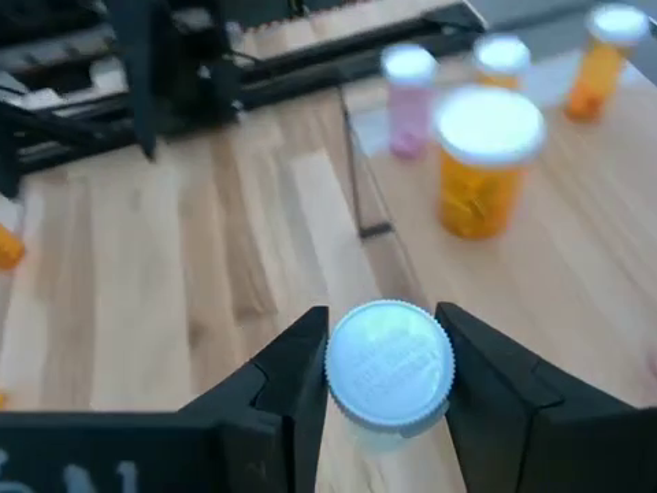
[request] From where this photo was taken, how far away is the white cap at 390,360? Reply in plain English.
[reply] It's 3.3 in away.
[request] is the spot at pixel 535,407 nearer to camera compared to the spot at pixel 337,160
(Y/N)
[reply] Y
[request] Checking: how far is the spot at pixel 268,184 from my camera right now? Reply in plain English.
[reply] I'd say 19.2 in.
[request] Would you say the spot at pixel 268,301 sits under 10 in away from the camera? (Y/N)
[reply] N
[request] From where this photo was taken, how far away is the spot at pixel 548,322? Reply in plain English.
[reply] 8.2 in from the camera.
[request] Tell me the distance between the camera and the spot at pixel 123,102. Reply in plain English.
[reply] It's 23.0 in away.
